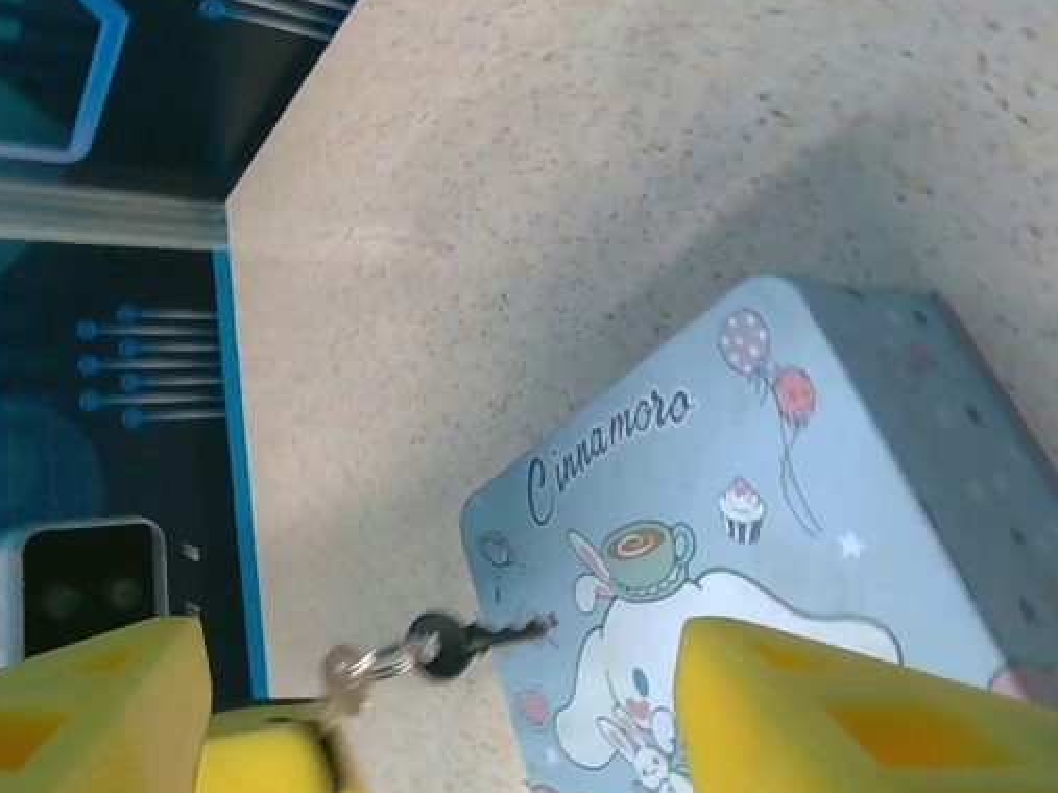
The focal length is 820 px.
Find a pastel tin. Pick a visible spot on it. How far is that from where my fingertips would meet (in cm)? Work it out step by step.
Where the fingertips would meet: at (440, 656), depth ≈ 9.3 cm
Pastel tin: at (802, 533), depth ≈ 19.6 cm
Forward = object depth - fingertip depth = 19.6 - 9.3 = 10.3 cm
Right of the fingertips ≈ 8.9 cm
Down from the fingertips ≈ 0.9 cm
Straight-line distance = √(forward² + right² + down²) = √(10.3² + 8.9² + 0.9²) = 13.6 cm
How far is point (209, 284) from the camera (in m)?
0.90
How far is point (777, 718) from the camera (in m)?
0.07
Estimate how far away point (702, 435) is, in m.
0.22
